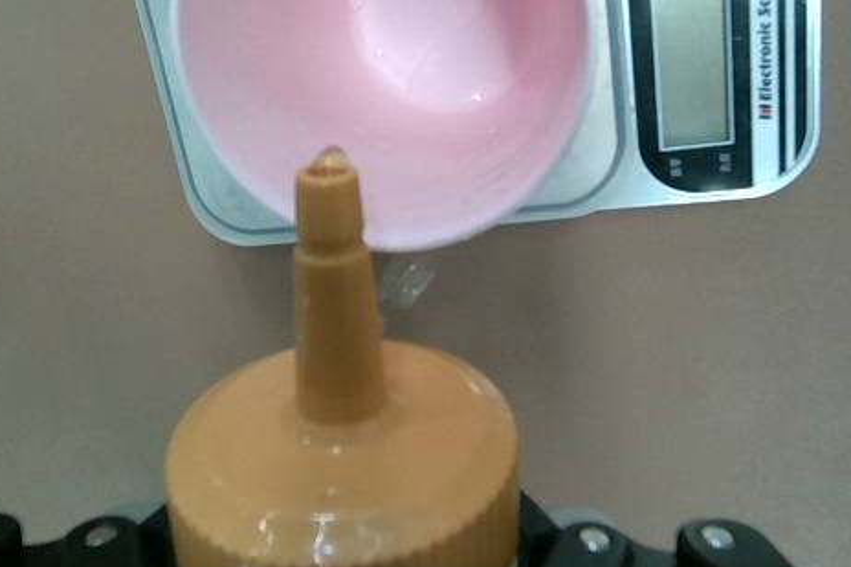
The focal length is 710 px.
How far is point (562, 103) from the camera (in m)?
0.135
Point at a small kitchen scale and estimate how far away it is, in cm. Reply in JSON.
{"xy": [725, 37], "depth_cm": 20.3}
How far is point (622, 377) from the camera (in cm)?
26.5
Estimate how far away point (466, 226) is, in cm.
13.0
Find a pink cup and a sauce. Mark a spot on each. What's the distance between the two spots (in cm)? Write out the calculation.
Pink cup: pixel (376, 22), depth ~ 20.4 cm
Sauce: pixel (342, 478), depth ~ 9.9 cm
Gap across the image ~ 9.1 cm
Depth gap = 20.4 - 9.9 = 10.5 cm
Total distance = sqrt(gap across the image**2 + depth gap**2) = sqrt(9.1**2 + 10.5**2) = 13.9 cm
